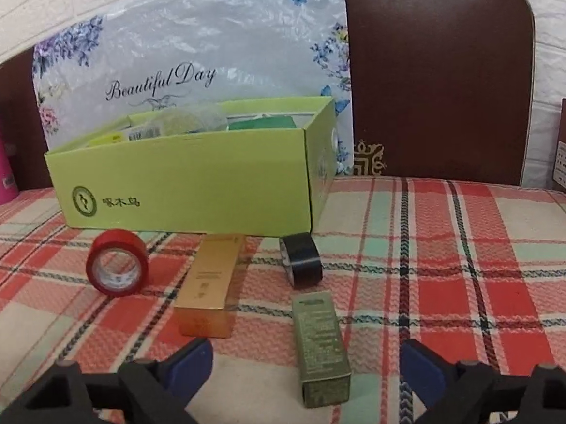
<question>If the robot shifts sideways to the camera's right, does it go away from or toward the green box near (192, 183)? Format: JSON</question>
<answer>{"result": "away from"}</answer>
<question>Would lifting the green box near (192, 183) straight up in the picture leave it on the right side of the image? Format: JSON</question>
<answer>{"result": "no"}</answer>
